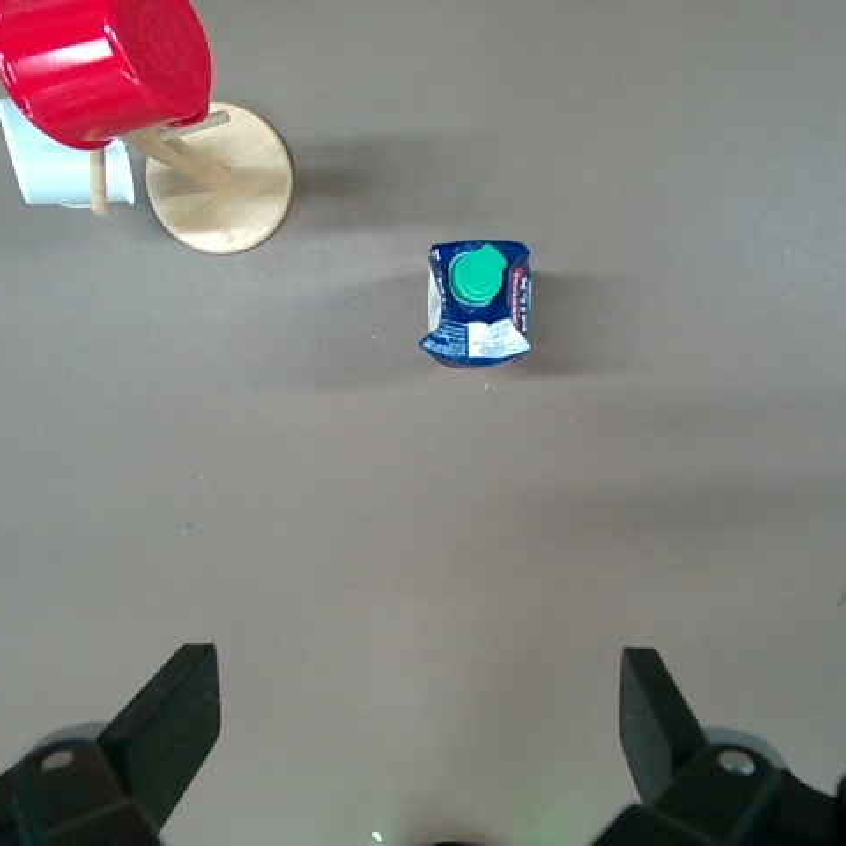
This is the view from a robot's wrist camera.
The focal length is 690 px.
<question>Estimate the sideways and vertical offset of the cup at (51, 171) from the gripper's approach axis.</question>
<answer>25.0 cm to the left, 20.2 cm up.</answer>
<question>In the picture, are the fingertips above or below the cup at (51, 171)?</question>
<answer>Below.</answer>
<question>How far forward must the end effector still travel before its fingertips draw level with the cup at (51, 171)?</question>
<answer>28.2 cm.</answer>
